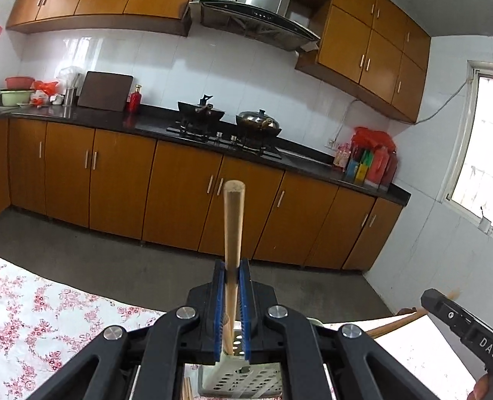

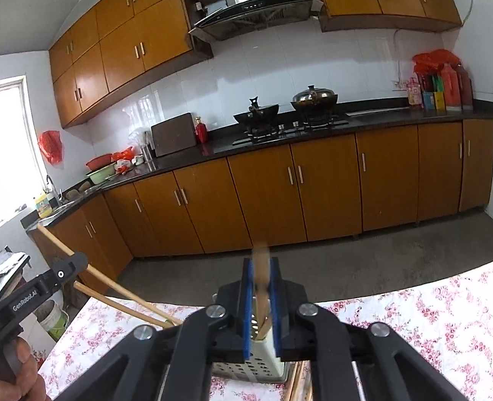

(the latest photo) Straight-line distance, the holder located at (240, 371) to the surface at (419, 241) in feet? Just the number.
4.8

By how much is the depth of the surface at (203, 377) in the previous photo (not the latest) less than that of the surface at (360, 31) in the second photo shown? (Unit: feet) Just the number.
3.4

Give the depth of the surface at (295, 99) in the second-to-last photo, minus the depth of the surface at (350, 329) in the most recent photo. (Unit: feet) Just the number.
5.6

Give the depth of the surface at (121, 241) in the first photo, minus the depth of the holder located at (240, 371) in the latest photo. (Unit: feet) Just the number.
3.7

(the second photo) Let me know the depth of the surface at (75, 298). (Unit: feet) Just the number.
4.6

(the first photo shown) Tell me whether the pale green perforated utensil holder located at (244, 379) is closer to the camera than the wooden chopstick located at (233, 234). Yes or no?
no

